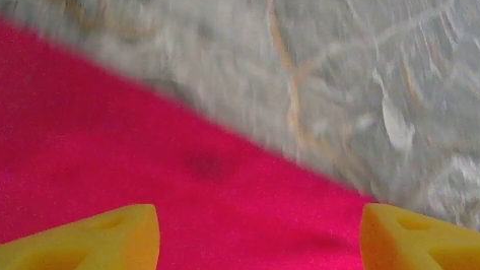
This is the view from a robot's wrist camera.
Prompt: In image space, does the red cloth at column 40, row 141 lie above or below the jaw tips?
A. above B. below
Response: A.

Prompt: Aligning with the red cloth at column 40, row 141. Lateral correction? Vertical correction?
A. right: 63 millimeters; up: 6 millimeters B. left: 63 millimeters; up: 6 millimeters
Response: B.

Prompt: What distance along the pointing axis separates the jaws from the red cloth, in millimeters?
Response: 26 millimeters

